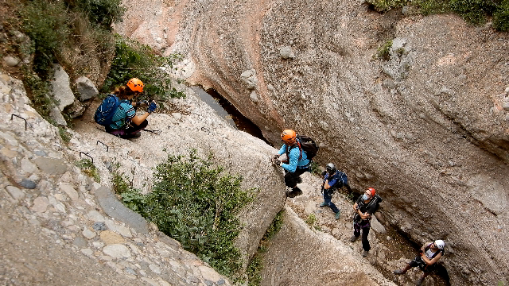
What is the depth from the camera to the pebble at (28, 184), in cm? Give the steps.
Edge pixels: (19, 182), (36, 186)
True size parallel to the image plane ≈ 21.7 cm
Size in the image = √((36 − 19)² + (186 − 182)²) = 17 px
Focal length ≈ 400 px
Depth = focal length × true size / size in the image = 400 × 21.7 / 17 = 510.6 cm
